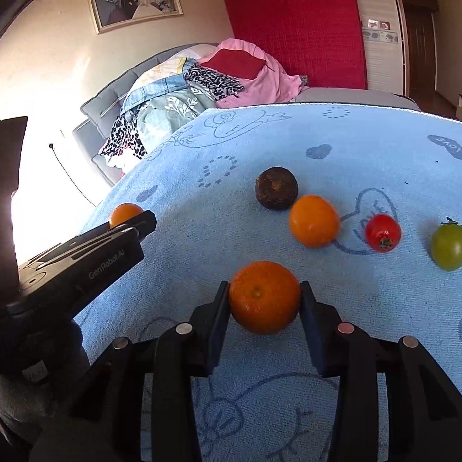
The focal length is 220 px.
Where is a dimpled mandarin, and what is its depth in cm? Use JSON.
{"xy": [264, 297], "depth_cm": 9.8}
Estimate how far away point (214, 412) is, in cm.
10.0
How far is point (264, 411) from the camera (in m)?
0.097
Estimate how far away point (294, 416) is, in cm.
9.2
